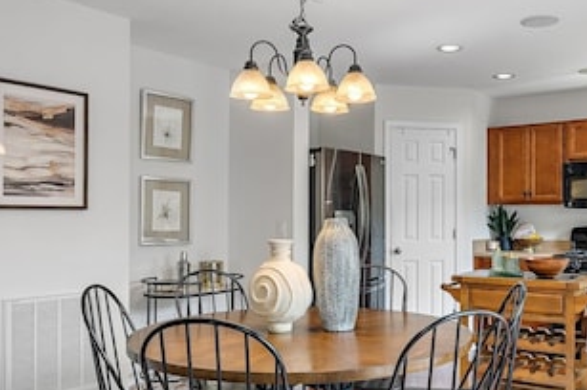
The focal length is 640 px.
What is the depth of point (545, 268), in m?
3.630
